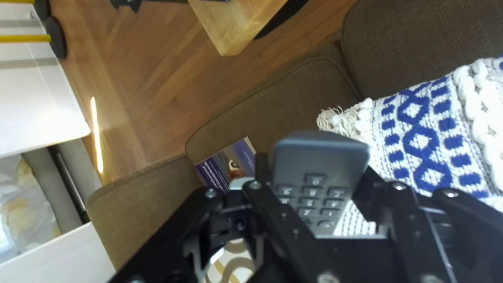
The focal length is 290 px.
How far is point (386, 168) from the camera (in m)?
0.380
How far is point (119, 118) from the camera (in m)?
2.266
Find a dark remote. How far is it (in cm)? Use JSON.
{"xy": [320, 158], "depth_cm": 13.4}
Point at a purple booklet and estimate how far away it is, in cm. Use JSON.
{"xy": [229, 165], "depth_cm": 75.5}
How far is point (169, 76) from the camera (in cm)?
166.9
